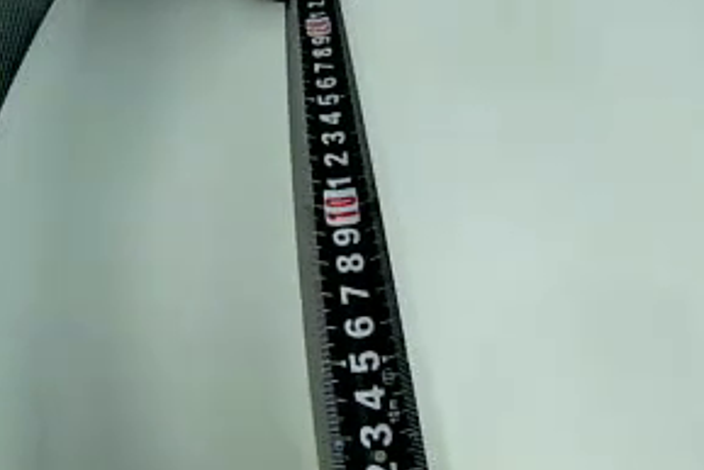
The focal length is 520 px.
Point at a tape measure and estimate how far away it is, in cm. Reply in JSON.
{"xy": [361, 378], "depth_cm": 13.7}
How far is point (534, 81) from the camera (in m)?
0.198
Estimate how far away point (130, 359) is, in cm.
14.6
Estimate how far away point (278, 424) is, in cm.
13.7
